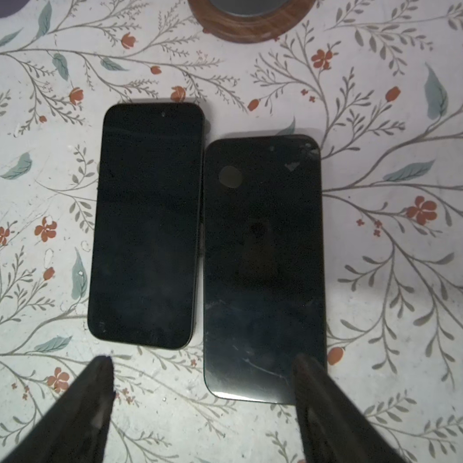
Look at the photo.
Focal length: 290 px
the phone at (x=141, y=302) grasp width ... 6.9 cm
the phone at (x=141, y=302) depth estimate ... 18.5 cm
